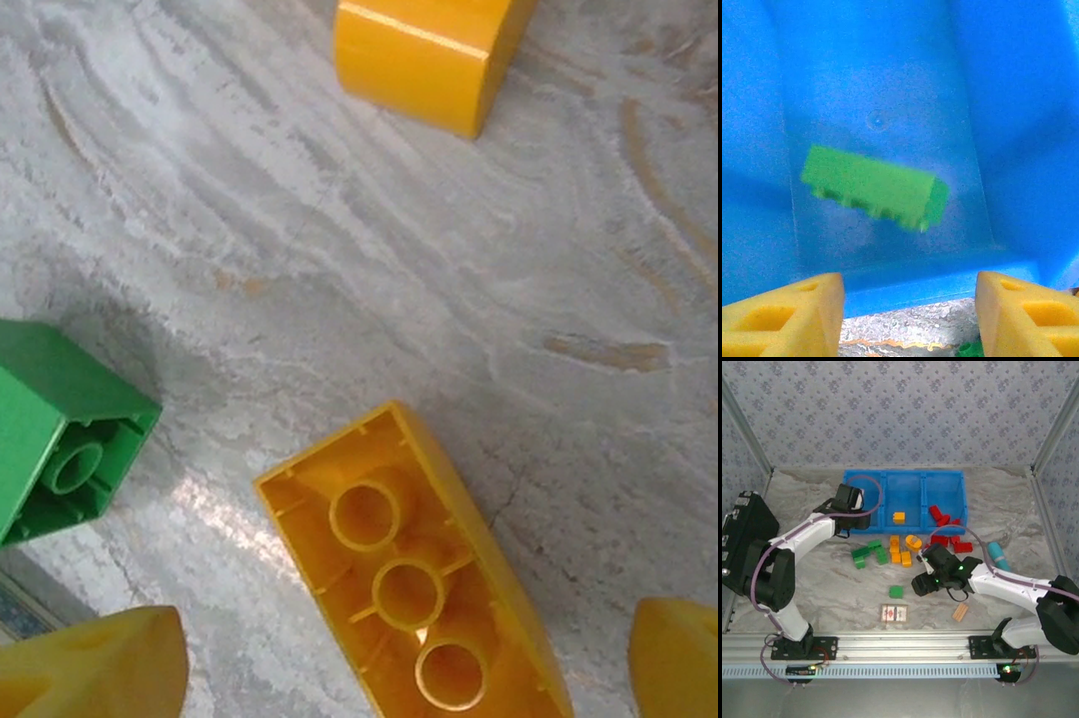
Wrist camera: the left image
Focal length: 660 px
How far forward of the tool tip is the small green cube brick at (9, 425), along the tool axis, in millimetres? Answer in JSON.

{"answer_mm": 39}

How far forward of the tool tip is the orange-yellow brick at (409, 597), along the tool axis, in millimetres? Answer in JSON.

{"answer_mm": 25}

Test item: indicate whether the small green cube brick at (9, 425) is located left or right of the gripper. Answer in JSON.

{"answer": "left"}

